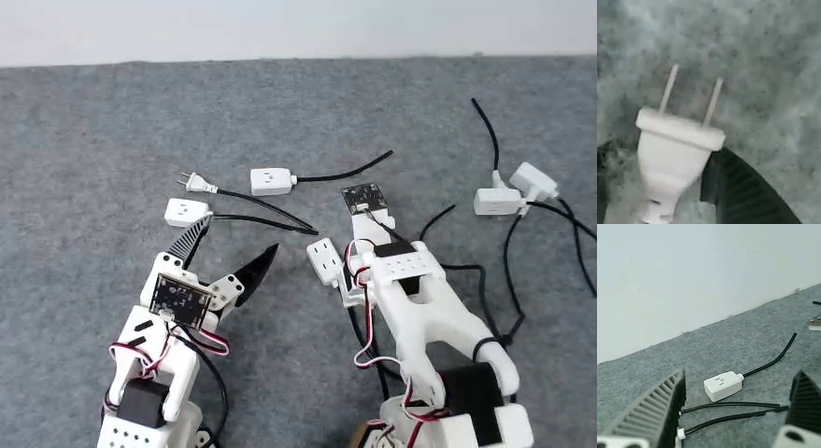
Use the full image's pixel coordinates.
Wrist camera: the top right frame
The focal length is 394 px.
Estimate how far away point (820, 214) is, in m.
0.126
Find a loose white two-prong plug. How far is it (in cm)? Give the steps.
Location: (672, 143)
Edges: (639, 136), (701, 175)
Size in pixels = √((701 − 639)² + (175 − 136)²) = 73 px
Real size ≈ 2.1 cm
Depth = focal length × real size / size in pixels = 394 × 2.1 / 73 = 11.3 cm
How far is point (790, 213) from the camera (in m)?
0.096
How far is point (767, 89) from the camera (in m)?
0.113
